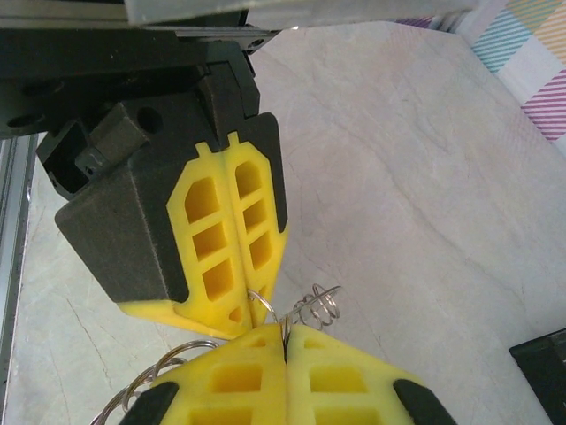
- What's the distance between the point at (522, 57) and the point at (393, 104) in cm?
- 31.9 centimetres
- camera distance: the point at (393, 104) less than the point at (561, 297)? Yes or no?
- No
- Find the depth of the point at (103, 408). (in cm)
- 20.7 centimetres
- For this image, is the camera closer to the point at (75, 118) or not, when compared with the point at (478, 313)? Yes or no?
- Yes
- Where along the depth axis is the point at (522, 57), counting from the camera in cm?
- 60.7 centimetres
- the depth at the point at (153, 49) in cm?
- 7.8 centimetres
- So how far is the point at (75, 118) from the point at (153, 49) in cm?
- 2.4 centimetres
